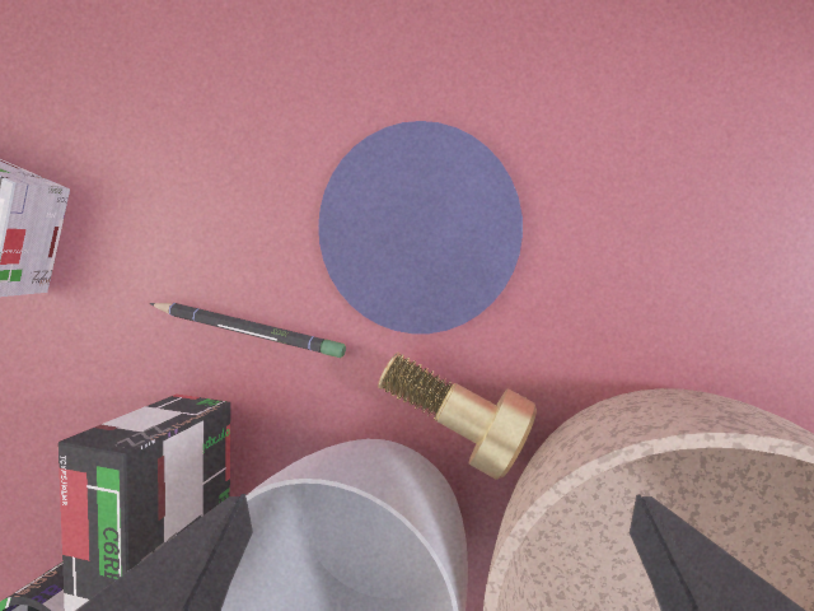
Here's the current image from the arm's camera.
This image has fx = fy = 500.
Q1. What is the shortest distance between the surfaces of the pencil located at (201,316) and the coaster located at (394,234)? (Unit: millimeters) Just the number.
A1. 18

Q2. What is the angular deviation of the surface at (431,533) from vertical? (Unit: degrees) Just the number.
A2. 1

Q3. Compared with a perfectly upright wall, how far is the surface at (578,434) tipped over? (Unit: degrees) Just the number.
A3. 4

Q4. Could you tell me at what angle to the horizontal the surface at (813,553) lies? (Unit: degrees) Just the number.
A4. 0

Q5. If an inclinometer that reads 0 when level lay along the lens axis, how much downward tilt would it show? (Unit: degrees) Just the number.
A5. 73

